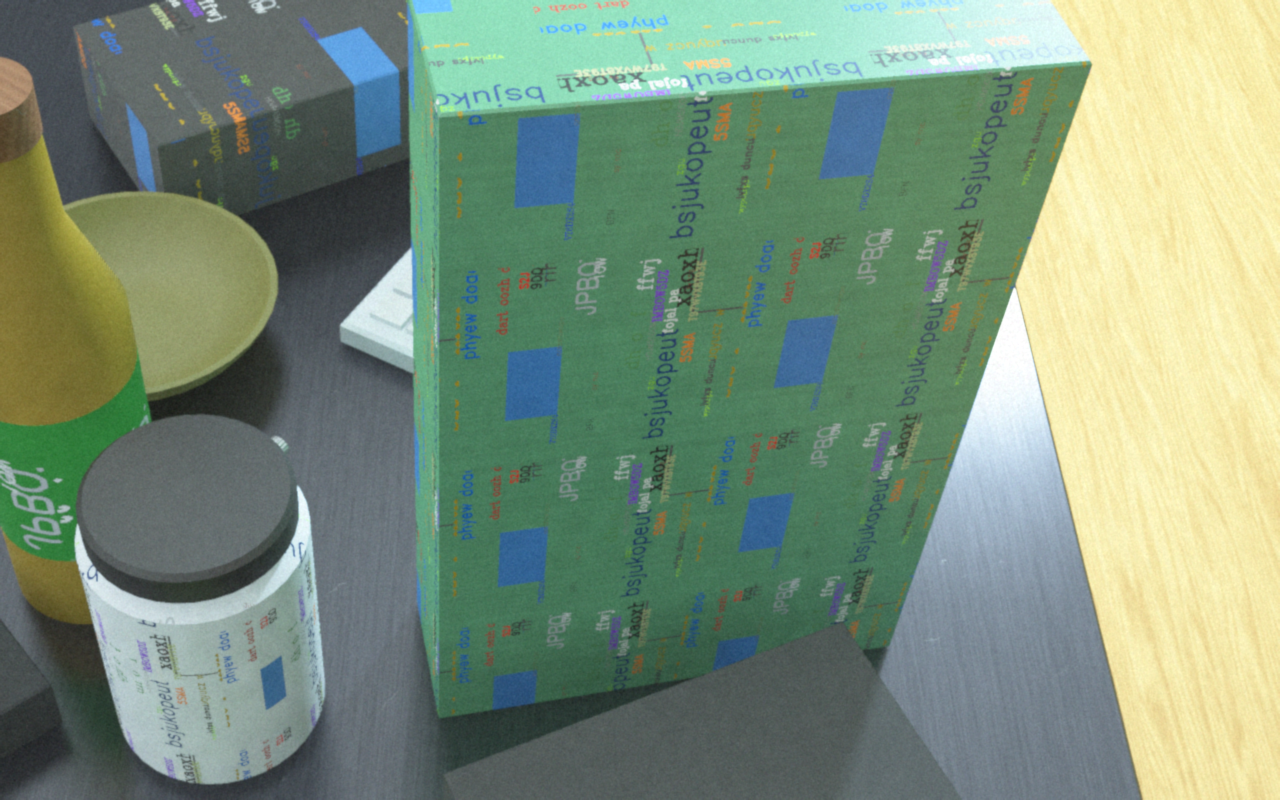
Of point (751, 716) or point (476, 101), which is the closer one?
point (476, 101)

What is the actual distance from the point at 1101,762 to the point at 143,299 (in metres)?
0.452

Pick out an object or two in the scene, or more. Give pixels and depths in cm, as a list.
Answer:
- jar (203, 596): 52.2 cm

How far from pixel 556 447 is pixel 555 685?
0.139 m

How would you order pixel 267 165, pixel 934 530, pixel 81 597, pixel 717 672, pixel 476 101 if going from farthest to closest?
pixel 267 165 → pixel 934 530 → pixel 81 597 → pixel 717 672 → pixel 476 101

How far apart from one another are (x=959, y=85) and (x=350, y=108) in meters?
0.412

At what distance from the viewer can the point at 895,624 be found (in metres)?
0.658

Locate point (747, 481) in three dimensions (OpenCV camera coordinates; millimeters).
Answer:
(36, 27, 566)

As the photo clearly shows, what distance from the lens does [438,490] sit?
532 mm

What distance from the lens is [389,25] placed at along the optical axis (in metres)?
0.823

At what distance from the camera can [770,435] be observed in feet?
1.805

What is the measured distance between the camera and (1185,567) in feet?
5.859

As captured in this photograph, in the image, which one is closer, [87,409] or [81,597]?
[87,409]

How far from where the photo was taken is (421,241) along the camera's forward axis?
1.621 feet

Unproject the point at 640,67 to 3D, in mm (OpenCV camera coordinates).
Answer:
(0, -87, 441)

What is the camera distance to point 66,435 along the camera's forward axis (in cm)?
56.7

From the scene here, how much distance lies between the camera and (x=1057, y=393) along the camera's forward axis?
1941 mm

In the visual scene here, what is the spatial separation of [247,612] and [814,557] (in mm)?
202
